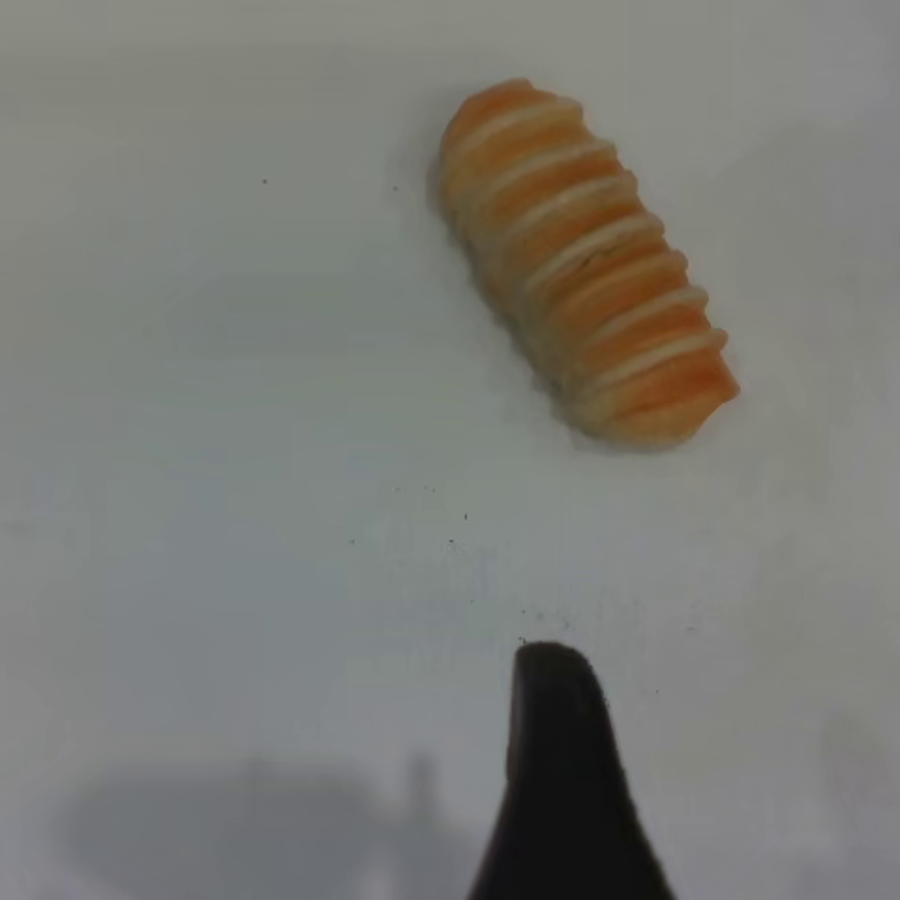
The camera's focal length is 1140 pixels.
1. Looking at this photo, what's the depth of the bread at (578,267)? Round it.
16 inches
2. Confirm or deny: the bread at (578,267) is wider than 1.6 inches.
Yes
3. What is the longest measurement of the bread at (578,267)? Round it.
6 inches
